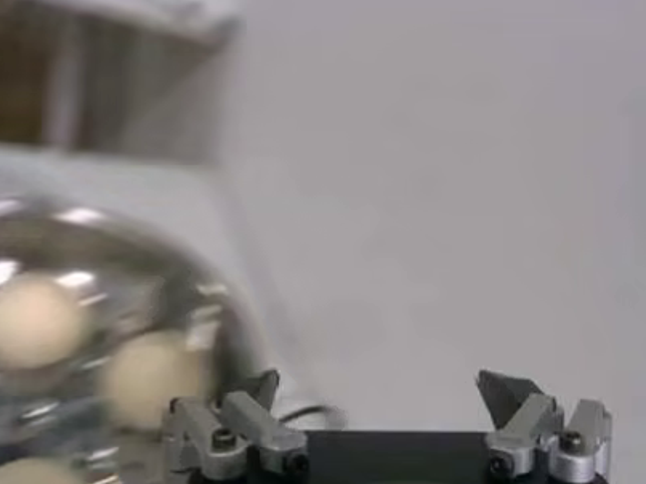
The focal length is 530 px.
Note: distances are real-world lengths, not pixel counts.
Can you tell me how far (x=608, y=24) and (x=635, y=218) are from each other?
0.408 ft

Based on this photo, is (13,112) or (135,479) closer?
(135,479)

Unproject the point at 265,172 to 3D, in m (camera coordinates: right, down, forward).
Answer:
(-0.083, -0.101, 0.780)

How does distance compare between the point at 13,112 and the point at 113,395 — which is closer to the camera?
the point at 113,395

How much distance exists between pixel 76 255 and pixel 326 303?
28.2 centimetres

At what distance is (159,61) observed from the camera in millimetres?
1224

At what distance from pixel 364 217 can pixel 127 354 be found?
285mm

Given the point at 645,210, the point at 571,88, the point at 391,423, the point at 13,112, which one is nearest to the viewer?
the point at 645,210

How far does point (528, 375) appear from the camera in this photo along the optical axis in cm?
36.6

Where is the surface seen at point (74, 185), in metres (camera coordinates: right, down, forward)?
(-0.353, -0.080, 0.772)

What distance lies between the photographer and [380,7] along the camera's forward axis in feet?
1.83

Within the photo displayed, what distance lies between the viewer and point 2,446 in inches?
13.50

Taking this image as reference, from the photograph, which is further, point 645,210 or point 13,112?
point 13,112

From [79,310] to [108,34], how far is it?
1.25 m

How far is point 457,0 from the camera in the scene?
44.6 cm

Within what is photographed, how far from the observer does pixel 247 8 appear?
847 millimetres

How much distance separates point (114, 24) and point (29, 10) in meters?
0.20

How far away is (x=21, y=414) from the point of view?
36.3cm

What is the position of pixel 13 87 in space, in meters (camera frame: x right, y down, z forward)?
(-0.785, -0.392, 1.390)

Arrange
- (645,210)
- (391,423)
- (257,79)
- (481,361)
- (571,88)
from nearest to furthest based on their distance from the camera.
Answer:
(645,210)
(571,88)
(481,361)
(391,423)
(257,79)

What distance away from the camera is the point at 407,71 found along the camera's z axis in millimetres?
512

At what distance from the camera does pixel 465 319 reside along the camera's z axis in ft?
1.40

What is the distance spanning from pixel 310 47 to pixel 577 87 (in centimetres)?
42.1
